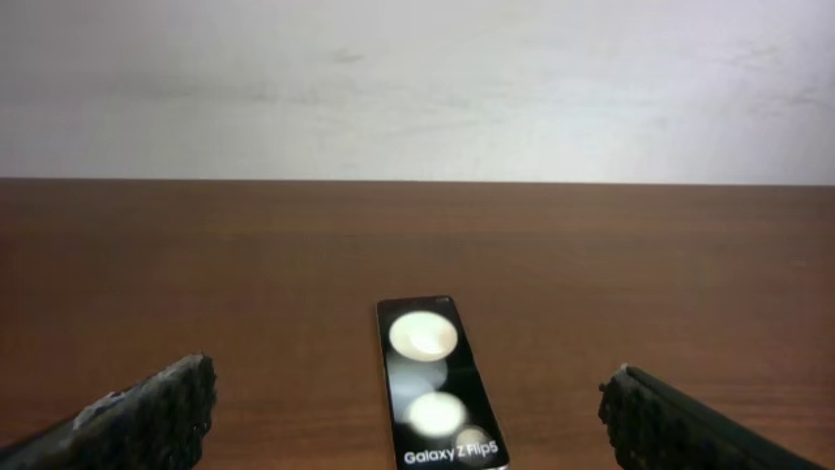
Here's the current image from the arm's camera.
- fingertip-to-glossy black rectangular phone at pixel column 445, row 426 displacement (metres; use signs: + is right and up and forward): [0.018, -0.162, 0.124]
